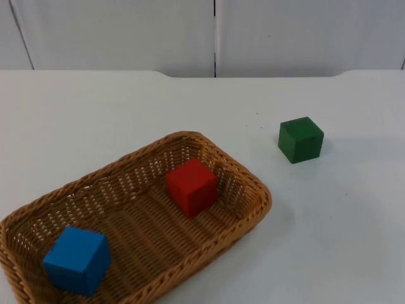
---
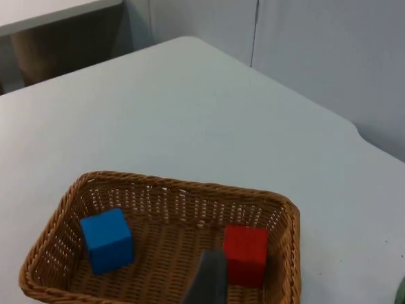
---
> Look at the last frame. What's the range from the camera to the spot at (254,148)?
Approx. 0.717 metres.
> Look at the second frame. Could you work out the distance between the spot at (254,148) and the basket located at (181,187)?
Approx. 0.210 metres.
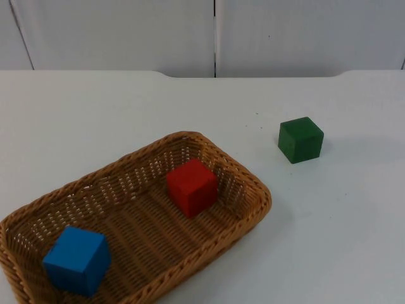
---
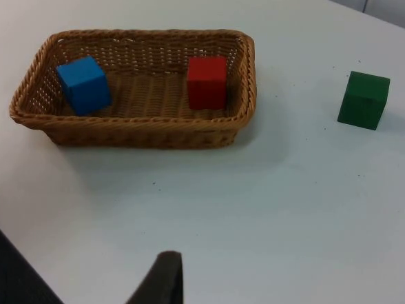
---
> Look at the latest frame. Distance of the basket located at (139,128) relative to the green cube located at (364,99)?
Approx. 0.280 metres.
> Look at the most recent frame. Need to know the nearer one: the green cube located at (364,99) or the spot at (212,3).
The green cube located at (364,99).
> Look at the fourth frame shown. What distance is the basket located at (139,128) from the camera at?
Approx. 0.480 metres.
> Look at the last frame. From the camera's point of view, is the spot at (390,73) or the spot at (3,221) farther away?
The spot at (390,73).
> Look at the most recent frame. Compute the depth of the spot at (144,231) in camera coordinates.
Approx. 0.455 metres.
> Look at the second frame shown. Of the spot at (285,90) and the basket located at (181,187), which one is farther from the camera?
The spot at (285,90).
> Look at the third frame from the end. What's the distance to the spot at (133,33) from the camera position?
Approx. 1.290 metres.
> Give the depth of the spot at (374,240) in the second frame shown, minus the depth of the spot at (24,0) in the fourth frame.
-0.229 metres.
